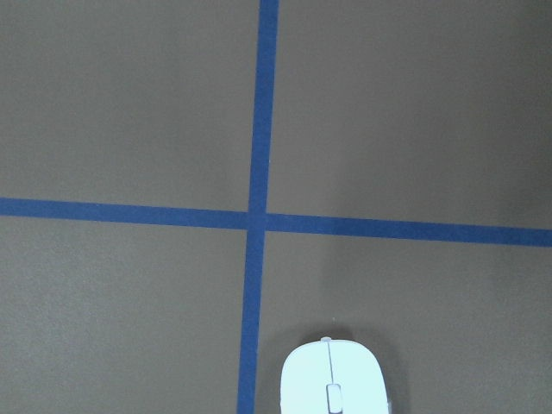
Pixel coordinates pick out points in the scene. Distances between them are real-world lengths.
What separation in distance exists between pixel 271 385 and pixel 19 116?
0.622ft

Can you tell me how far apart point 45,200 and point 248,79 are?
0.122m

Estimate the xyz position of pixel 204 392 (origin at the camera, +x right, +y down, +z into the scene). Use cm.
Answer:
(-3.9, 10.0, 21.7)

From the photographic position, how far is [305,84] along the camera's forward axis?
0.191 metres

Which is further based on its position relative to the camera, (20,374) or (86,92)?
(20,374)

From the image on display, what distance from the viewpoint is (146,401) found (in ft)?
0.720

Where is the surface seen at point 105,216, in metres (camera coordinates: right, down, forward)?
(-0.087, 0.004, 0.205)

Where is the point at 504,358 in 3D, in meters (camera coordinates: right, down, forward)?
(0.117, 0.076, 0.203)

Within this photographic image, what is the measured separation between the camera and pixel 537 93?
185 mm

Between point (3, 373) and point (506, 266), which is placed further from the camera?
point (3, 373)

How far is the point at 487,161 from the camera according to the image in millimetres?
191

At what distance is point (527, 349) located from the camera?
0.202 m

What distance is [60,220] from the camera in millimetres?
207

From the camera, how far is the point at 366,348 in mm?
206

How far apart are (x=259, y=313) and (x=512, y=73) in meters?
0.168

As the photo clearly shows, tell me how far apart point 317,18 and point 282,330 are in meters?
0.154

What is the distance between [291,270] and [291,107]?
3.18 inches

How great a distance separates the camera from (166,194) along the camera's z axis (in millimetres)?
201

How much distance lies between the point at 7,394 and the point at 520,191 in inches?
11.60

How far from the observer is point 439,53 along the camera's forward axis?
18.5cm
